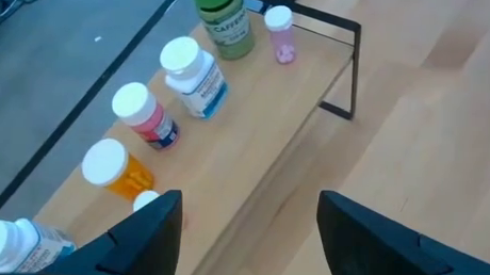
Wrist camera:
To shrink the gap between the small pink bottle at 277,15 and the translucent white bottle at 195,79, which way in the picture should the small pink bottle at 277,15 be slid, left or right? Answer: Left.
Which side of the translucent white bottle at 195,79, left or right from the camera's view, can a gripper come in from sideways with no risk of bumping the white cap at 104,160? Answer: Right.
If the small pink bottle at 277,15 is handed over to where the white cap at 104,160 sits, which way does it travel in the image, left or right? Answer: Left.
